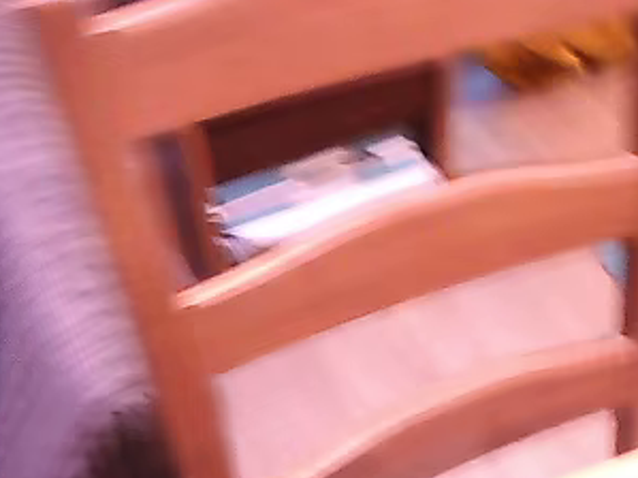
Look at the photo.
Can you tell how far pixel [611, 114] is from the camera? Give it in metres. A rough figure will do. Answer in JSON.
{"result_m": 1.82}
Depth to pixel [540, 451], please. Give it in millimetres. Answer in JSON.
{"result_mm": 1281}
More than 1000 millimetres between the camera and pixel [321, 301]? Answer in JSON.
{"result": false}
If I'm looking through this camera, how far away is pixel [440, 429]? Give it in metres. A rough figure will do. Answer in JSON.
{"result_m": 0.57}
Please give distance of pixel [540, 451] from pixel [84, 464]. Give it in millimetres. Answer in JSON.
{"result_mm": 801}
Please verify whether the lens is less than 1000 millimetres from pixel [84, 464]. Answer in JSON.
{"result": true}
